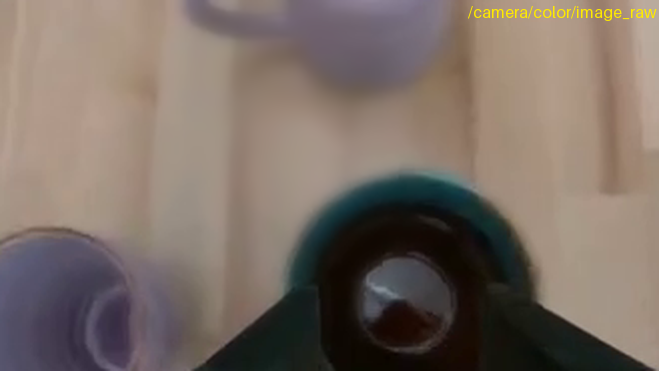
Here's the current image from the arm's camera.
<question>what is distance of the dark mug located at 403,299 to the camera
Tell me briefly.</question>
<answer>Estimated at 32.1 centimetres.</answer>
